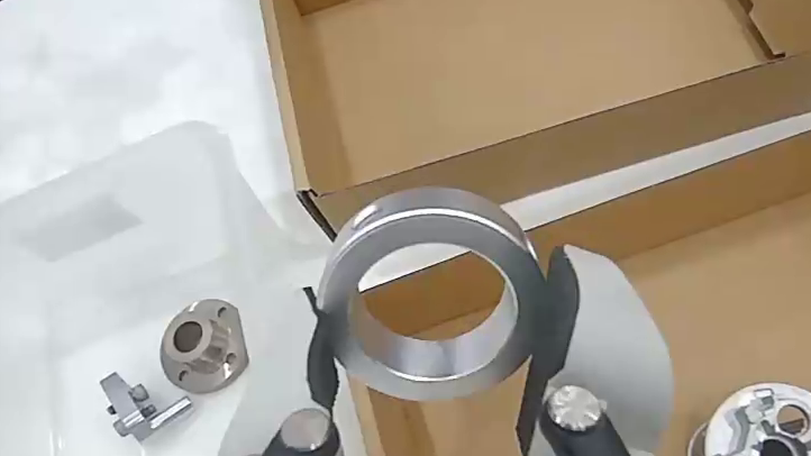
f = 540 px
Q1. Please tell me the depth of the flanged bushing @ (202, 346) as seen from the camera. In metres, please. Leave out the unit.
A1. 0.301

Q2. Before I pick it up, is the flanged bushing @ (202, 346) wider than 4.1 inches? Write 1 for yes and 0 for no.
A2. 0

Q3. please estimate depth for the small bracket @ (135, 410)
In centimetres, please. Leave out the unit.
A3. 29.4

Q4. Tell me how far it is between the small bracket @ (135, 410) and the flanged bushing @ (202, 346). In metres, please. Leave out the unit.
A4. 0.049

